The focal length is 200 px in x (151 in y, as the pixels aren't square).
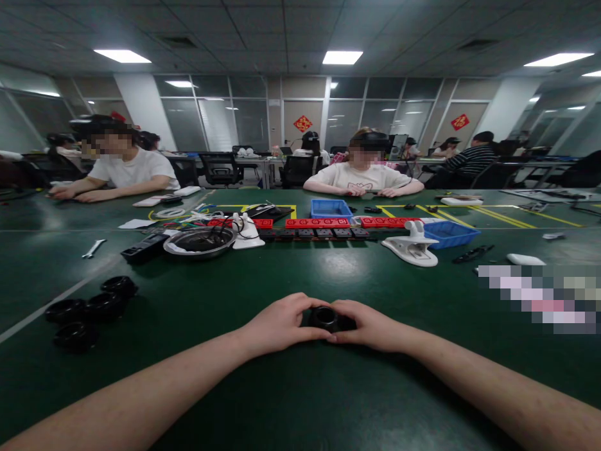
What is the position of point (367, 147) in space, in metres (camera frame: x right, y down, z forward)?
(0.369, -0.566, 1.114)

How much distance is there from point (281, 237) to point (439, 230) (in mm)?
491

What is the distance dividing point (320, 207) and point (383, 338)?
0.615m

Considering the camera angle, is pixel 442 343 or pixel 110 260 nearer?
pixel 442 343

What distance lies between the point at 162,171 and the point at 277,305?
1.334m

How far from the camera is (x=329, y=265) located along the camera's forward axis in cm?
47.0

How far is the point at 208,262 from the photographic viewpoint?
47.3cm

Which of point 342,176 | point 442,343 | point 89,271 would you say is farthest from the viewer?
point 342,176

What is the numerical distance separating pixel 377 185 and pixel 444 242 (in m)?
0.803

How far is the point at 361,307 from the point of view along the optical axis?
29.6cm

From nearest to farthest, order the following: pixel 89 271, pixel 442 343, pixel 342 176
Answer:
pixel 442 343, pixel 89 271, pixel 342 176

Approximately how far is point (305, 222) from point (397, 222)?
0.285 m

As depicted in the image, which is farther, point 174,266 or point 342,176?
point 342,176

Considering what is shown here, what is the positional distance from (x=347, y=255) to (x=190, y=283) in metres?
0.368

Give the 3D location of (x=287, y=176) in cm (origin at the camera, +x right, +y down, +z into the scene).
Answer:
(-16.2, -77.9, 240.8)

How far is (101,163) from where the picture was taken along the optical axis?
1121mm

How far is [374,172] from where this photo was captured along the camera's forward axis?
1253 mm

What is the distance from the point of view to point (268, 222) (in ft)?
1.999

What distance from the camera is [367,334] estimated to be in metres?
0.262

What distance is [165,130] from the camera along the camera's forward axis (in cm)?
463.5

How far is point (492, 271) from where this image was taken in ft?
1.394

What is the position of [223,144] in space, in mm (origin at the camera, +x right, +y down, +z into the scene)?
(-2458, -3446, 6323)

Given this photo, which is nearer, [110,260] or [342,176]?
[110,260]
